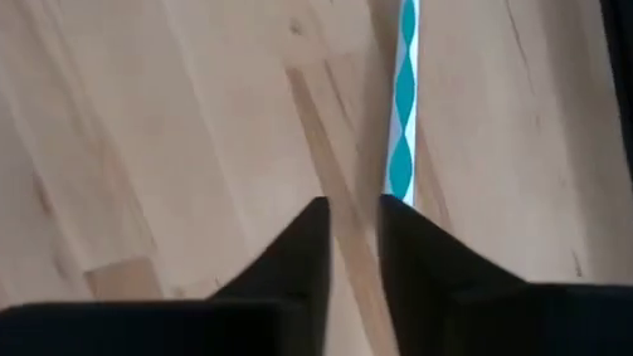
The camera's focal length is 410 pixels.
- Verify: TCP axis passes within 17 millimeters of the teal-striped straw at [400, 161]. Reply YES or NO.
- NO
